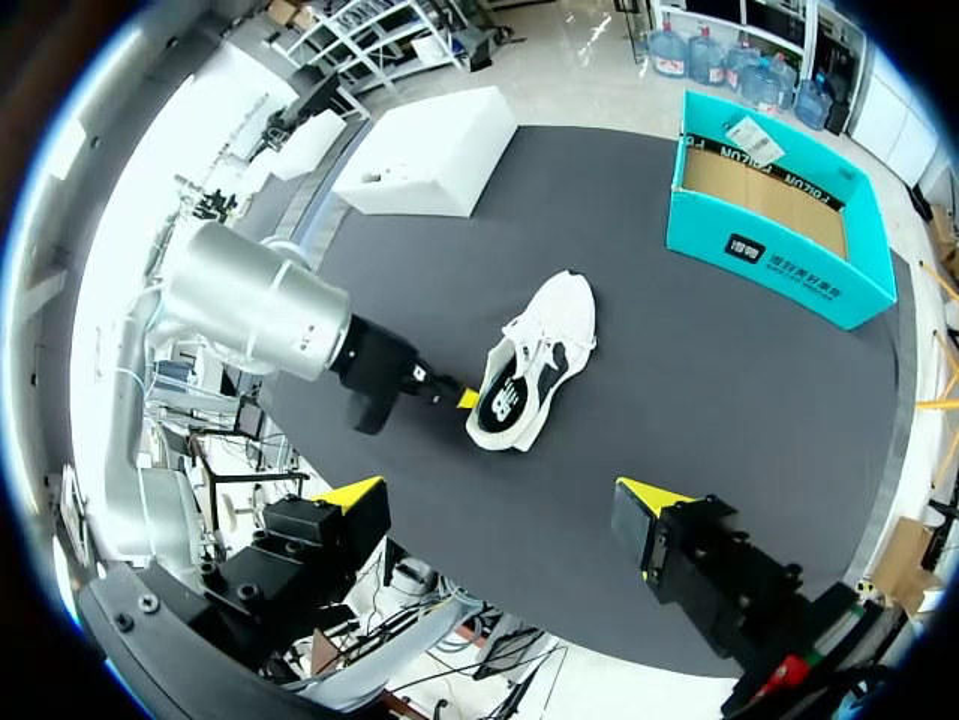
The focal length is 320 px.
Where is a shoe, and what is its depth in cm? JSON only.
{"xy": [547, 344], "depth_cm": 42.1}
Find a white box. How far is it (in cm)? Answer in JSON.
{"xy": [427, 158], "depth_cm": 51.6}
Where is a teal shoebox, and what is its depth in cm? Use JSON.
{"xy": [737, 191], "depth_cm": 39.6}
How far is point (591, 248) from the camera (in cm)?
49.7
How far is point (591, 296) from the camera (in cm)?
45.0
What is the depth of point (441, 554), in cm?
50.2
